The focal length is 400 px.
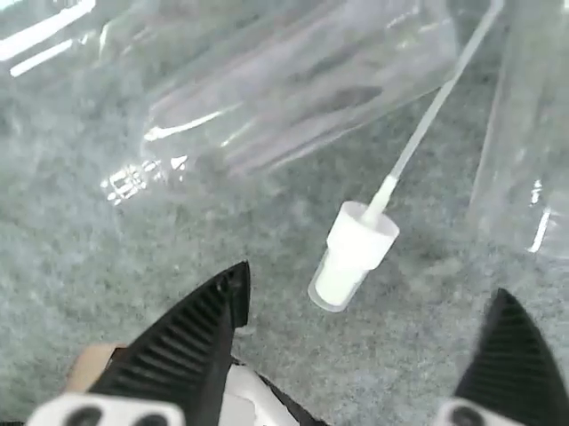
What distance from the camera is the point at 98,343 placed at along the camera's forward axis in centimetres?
19.1

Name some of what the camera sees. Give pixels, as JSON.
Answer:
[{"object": "clear bottles", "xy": [294, 81]}]

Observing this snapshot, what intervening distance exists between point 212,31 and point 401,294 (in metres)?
0.128

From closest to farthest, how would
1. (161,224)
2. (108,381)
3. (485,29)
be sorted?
(108,381) < (485,29) < (161,224)

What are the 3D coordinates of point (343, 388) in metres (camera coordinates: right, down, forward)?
(0.025, 0.085, 0.197)

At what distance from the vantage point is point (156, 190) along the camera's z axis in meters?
0.158

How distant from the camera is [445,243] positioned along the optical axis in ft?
0.541

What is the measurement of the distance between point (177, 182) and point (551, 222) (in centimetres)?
14.9

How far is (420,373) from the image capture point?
0.631 ft

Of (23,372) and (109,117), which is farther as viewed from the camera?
(23,372)

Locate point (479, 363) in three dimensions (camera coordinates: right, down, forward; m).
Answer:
(0.041, 0.033, 0.089)

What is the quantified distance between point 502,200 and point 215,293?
0.378 ft

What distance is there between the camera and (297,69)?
13.8 centimetres

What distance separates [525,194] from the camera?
0.510 feet

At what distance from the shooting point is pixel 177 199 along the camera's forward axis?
0.159 meters

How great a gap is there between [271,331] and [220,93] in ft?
0.349

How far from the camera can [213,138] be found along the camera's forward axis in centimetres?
14.9

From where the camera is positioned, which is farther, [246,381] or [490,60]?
[246,381]
